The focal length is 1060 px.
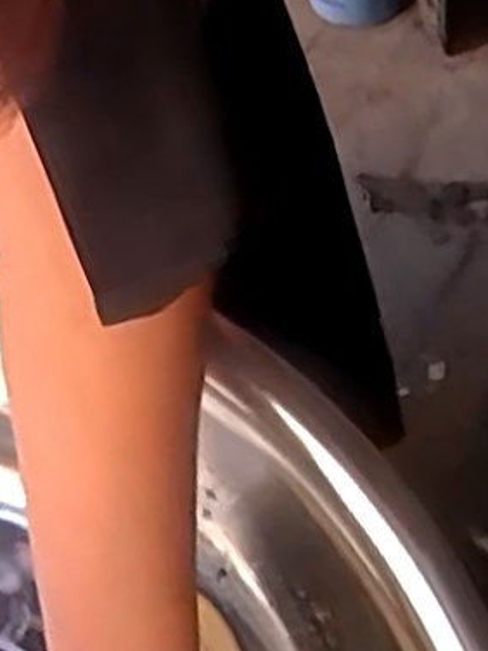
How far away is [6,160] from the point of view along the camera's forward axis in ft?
1.23

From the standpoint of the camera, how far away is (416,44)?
4.959 ft

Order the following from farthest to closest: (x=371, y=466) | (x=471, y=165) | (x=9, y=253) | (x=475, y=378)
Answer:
(x=471, y=165), (x=475, y=378), (x=371, y=466), (x=9, y=253)

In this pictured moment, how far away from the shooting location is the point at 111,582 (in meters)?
0.40

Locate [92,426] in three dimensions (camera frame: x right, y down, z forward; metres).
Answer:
(-0.053, 0.035, 0.384)

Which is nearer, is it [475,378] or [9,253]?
[9,253]

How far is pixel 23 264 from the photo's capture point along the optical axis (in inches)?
14.91

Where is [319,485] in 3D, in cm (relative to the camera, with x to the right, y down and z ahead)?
(3.4, 7.1, 47.7)

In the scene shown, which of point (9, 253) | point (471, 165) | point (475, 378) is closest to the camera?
point (9, 253)

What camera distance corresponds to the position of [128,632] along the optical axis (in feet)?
1.32

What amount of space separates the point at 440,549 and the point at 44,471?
0.17 meters

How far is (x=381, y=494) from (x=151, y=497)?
11.5 centimetres

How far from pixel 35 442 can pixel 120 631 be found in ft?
0.25

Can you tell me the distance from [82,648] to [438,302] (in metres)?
0.95

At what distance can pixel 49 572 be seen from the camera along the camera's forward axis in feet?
1.34

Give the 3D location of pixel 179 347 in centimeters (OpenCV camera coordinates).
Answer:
(-2.3, 0.8, 38.9)

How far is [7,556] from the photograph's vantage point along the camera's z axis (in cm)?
58.7

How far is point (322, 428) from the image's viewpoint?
476 mm

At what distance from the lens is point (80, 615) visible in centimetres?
40.5

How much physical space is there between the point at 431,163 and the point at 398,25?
0.859ft

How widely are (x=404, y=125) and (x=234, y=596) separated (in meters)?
1.03

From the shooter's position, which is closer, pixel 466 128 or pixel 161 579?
pixel 161 579
